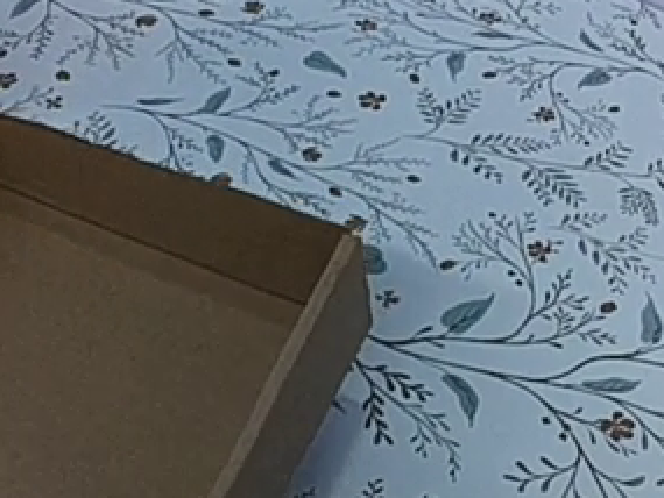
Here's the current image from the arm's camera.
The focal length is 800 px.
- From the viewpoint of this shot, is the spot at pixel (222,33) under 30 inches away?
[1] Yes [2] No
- 1
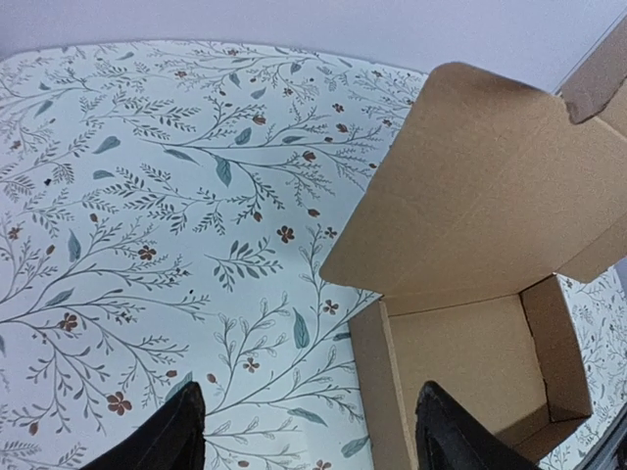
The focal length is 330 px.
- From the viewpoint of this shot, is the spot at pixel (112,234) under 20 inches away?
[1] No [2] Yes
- 2
